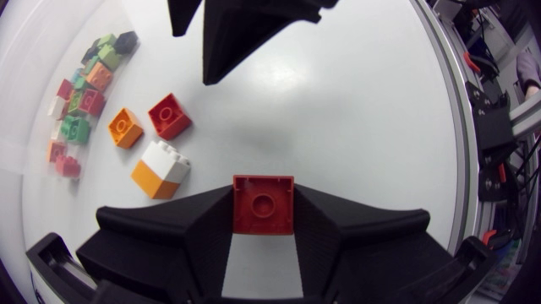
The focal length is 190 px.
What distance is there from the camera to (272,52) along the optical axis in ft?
0.657

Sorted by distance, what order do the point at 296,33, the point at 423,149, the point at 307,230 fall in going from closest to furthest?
the point at 307,230 < the point at 423,149 < the point at 296,33

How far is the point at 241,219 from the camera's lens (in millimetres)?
94

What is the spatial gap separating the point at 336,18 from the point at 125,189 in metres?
0.342

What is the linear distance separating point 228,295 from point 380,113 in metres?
0.233

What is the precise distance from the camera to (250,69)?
0.194 metres

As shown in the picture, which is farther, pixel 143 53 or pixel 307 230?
pixel 143 53

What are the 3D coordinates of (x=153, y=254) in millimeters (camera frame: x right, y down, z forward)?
(-27, 29, 35)

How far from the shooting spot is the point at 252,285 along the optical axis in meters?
0.132

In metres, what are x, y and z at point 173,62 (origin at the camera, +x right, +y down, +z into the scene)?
(-0.110, -0.093, 0.206)

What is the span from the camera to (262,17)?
0.282 ft

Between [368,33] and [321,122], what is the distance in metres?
0.164

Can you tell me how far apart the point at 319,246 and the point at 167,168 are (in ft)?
0.409

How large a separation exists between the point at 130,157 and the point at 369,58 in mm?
300

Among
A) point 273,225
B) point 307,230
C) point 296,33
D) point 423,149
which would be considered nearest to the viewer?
point 307,230

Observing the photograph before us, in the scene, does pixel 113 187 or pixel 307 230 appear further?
pixel 113 187

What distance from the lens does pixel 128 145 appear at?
169mm

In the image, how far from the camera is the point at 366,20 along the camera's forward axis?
0.217 metres

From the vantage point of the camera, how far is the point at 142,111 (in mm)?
189

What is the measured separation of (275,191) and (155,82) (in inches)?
7.72

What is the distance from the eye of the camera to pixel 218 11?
6.8cm

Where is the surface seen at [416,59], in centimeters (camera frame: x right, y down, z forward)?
(22.3, -11.4, 19.4)
